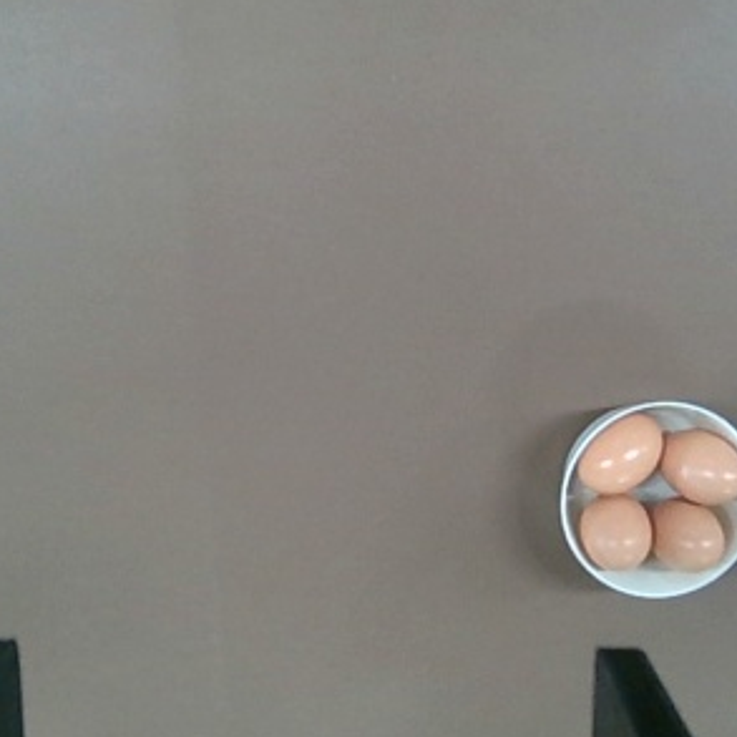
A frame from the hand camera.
Q1. Which object would measure longer with a ruler, the smooth orange-tan egg at (617,534) or the white bowl at (652,579)?
A1. The white bowl

Q2. What 3D move in camera directions (left/right, up/down, forward/back) takes the white bowl at (652,579) to the position of the smooth orange-tan egg at (617,534)? In cm, please.
A2. Left: 2.7 cm, up: 3.3 cm and back: 2.1 cm

Q3. Would a finger opening of 2 cm be wide enough for the topmost egg at (617,461)? Yes or no?
A3. No

Q4. what move in the camera's directions, left/right, up/down and forward/back, gets the topmost egg at (617,461) to where the white bowl at (652,579) is? In cm, please.
A4. Right: 2.7 cm, down: 7.6 cm and forward: 2.2 cm

